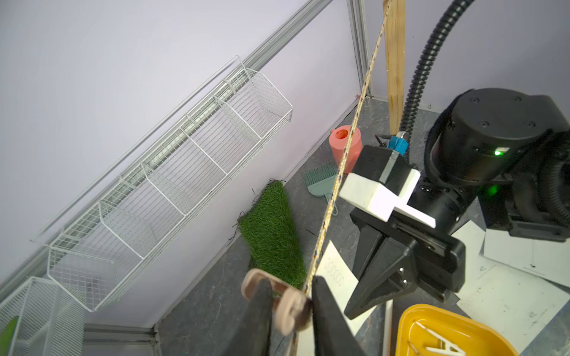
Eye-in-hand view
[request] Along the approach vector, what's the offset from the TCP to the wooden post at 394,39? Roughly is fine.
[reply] 0.30 meters
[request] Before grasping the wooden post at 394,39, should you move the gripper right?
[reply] Yes
